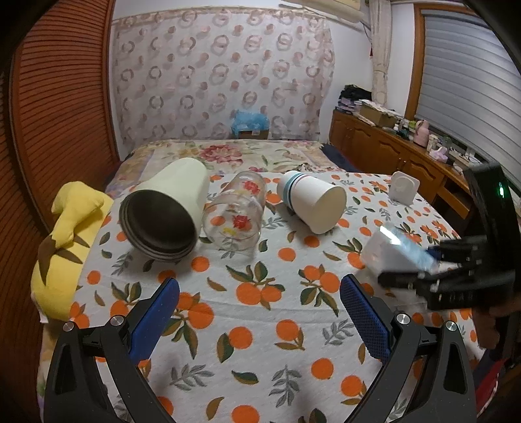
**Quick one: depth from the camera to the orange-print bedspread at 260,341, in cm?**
15.3

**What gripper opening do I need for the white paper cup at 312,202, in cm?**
6.0

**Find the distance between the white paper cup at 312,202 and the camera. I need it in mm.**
232

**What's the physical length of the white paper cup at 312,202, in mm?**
100

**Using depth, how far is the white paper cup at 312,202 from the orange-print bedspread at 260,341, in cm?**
16.3

